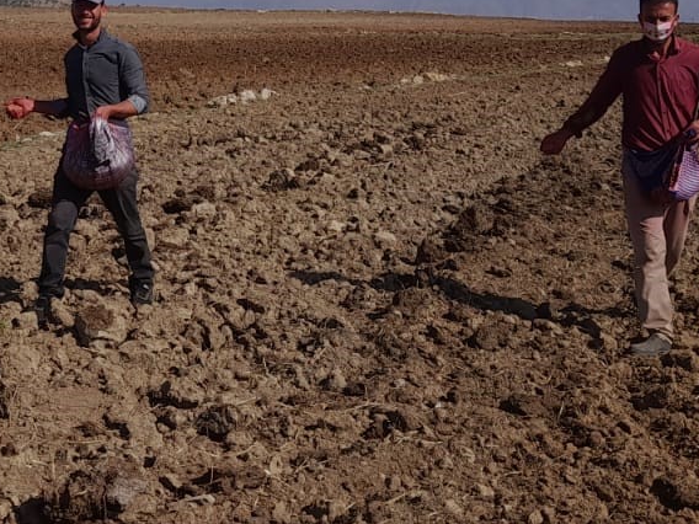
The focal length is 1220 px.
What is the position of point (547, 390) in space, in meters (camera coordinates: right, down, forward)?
(0.94, 0.61, 6.19)

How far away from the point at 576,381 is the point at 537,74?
1819 centimetres

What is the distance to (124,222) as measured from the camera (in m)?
6.77

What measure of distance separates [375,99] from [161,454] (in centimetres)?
1324

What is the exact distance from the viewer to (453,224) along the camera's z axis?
374 inches

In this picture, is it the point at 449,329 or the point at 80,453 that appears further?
the point at 449,329

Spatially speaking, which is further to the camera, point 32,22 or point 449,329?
point 32,22

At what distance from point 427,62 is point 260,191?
60.3 feet

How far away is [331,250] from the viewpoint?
8671 mm

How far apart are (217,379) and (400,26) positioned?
52.1m

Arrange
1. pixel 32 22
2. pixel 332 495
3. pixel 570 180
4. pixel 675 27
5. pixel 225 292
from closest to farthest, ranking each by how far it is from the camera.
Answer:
pixel 332 495
pixel 675 27
pixel 225 292
pixel 570 180
pixel 32 22

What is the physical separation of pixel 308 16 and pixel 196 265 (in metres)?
66.9

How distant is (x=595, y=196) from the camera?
10.4 metres

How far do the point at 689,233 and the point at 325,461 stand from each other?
184 inches

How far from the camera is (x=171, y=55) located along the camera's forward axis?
98.4 ft

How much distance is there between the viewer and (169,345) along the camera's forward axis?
262 inches

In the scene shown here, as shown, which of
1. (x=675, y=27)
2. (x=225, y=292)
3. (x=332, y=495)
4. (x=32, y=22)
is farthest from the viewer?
(x=32, y=22)

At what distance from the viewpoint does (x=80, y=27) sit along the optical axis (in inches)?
249

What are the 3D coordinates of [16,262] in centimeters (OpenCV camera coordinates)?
(-223, 1, 804)

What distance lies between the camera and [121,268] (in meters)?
7.92

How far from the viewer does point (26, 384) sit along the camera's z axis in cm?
599

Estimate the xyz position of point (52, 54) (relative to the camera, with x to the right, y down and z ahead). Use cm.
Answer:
(-685, -477, 2739)

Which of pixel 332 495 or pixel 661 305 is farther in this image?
pixel 661 305
